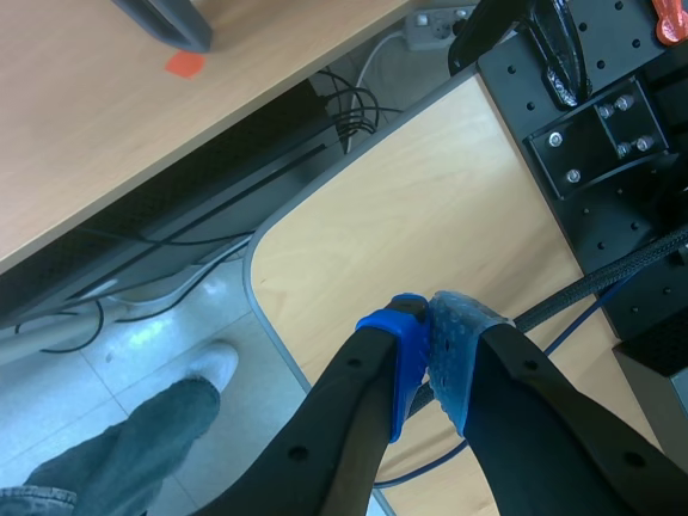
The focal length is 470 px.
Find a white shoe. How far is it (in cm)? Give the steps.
Location: (216, 361)
Endpoints: (197, 354), (234, 372)
Span in pixels = sqrt((234 - 197)^2 + (372 - 354)^2) = 41 px
Physical span: about 9.6 cm
Depth = focal length * physical span / span in pixels = 470 * 9.6 / 41 = 110.0 cm
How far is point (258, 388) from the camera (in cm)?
117.2
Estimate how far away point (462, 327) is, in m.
0.110
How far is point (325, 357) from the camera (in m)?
0.381
